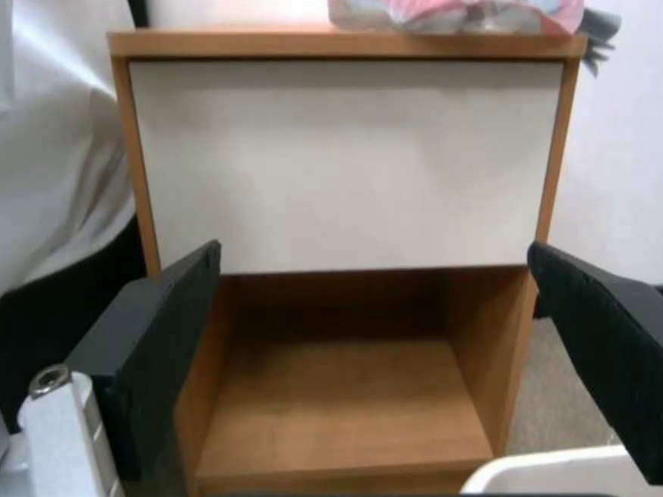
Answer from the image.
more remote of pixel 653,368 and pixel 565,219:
pixel 565,219
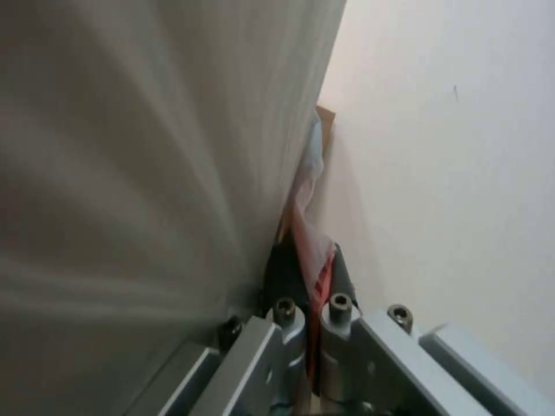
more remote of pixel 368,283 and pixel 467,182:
pixel 368,283
